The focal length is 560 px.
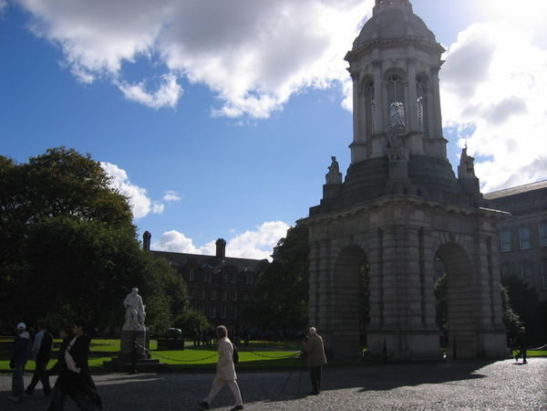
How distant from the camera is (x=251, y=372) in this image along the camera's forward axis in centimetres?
2230

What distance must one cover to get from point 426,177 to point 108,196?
1009 inches

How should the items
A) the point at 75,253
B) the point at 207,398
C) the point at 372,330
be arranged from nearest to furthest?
the point at 207,398, the point at 372,330, the point at 75,253

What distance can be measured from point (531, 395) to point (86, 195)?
36675mm

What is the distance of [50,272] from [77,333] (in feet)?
87.8

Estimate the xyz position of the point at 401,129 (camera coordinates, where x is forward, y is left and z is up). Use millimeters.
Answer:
(33906, -7709, 4582)

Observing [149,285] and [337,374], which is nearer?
[337,374]

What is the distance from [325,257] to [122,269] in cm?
1354

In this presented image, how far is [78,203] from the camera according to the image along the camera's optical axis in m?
43.8

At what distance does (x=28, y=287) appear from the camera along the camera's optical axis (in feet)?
115

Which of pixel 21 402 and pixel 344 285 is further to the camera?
pixel 344 285

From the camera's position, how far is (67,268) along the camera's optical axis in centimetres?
3534

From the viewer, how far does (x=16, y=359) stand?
45.2ft

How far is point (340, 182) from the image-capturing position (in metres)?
34.6

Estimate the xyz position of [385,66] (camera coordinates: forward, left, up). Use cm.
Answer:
(3378, -670, 834)

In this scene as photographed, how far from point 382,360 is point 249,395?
517 inches

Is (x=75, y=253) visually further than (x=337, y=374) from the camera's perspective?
Yes

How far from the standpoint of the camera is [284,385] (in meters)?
17.1

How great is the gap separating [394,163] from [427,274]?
605cm

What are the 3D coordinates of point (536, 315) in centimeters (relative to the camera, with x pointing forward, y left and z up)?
(5034, -2350, -982)

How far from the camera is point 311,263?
33719 mm

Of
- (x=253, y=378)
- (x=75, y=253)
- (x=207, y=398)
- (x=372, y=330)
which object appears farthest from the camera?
(x=75, y=253)

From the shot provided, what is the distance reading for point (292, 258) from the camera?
2138 inches
